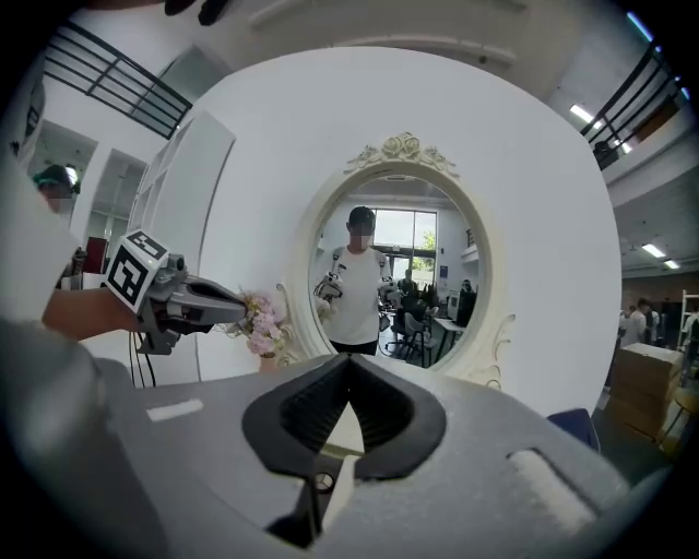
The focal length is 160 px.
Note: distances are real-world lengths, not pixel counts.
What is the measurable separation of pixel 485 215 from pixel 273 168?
65.9 cm

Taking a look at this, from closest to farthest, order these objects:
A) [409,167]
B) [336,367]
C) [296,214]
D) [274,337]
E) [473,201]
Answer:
[336,367], [274,337], [473,201], [409,167], [296,214]

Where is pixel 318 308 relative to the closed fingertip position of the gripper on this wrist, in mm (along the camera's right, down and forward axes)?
(-73, 38, 335)

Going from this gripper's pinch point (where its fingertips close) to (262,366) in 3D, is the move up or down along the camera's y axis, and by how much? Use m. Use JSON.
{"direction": "down", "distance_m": 0.183}

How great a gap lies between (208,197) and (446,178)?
95.4 cm

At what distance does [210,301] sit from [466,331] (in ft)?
1.677

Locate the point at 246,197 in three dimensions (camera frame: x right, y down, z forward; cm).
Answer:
(-38.2, -29.6, 53.2)

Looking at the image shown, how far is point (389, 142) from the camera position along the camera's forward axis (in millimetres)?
357

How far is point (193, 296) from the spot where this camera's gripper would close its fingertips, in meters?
0.201

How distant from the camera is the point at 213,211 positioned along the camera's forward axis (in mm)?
607

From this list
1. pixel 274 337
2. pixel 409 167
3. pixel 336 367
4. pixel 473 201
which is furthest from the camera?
pixel 409 167

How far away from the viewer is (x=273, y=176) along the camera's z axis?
49.4 cm

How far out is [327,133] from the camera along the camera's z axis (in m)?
0.442

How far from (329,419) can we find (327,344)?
35.6 centimetres

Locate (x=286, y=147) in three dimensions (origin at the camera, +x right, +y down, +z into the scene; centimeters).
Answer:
(-21.9, -46.1, 49.0)

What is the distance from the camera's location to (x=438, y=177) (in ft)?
1.146

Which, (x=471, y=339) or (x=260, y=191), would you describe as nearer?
(x=471, y=339)

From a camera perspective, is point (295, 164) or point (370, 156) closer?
point (370, 156)

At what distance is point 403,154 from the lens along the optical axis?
1.166 feet

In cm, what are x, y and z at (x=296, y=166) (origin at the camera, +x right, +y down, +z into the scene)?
(-16.5, -35.3, 46.6)

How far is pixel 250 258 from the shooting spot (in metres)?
0.502

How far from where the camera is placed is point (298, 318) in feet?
1.362

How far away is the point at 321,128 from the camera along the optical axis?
452 mm

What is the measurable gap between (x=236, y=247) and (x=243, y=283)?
0.140 meters

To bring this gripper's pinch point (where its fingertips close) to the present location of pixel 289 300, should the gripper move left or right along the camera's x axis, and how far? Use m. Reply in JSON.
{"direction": "left", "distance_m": 0.146}

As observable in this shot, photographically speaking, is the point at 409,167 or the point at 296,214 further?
the point at 296,214

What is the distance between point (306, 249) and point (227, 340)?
0.506 meters
